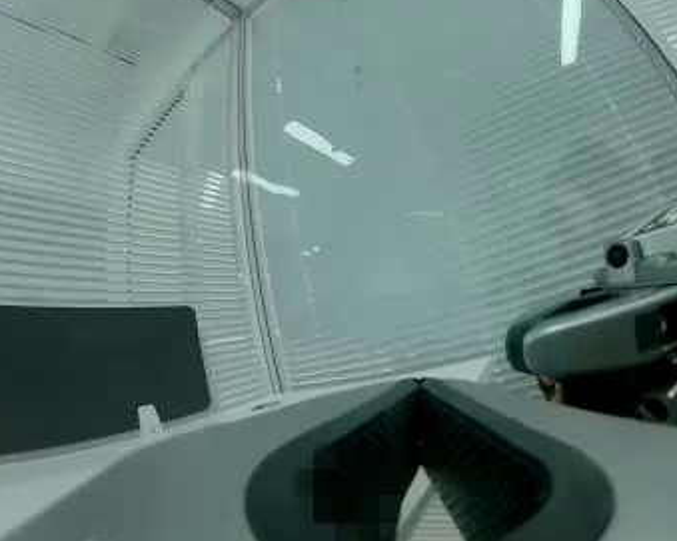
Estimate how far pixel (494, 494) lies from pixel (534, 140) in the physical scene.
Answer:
63.8 cm
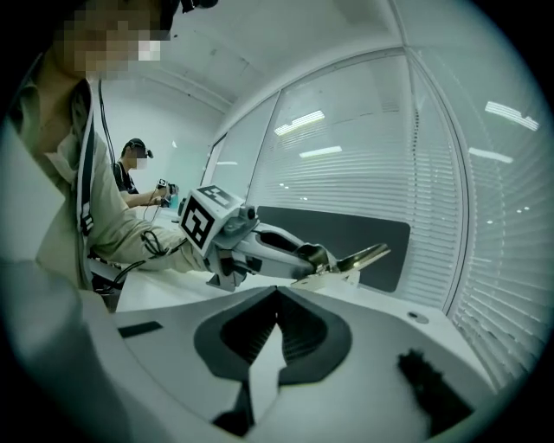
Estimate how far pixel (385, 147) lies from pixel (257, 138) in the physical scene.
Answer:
119.8 cm
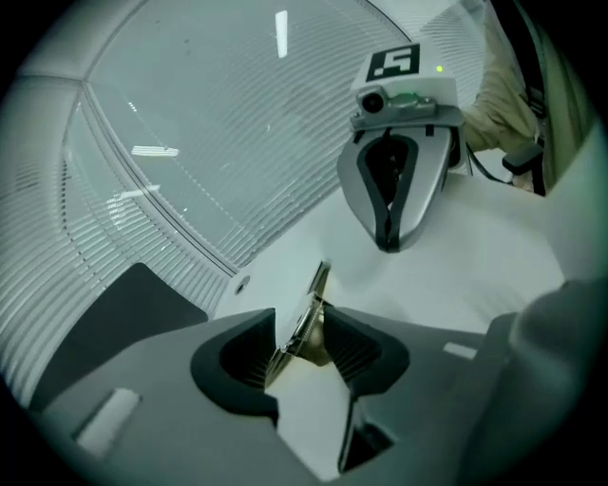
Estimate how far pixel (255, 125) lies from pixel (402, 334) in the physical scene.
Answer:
50.6 cm
